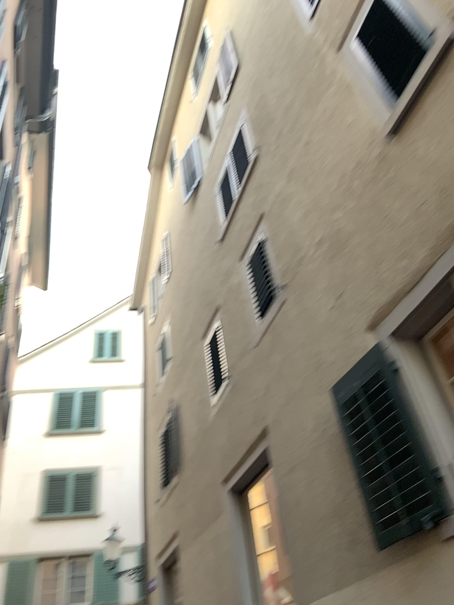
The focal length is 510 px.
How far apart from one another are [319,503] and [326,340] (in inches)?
60.7

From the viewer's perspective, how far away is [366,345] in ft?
14.4

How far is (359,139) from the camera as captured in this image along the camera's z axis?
484 cm

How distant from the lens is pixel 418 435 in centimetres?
365

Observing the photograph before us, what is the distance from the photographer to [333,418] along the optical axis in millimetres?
4711

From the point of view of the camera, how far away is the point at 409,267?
13.1ft

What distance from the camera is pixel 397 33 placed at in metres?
4.41

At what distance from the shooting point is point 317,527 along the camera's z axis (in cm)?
483

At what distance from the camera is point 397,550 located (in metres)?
3.74

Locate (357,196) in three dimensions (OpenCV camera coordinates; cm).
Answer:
(121, -98, 475)

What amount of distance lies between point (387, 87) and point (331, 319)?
7.09 ft

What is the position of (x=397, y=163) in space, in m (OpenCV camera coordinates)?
(1.42, -1.16, 4.25)

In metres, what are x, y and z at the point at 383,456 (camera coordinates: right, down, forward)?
(1.18, 1.18, 3.87)

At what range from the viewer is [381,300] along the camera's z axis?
4.27 metres
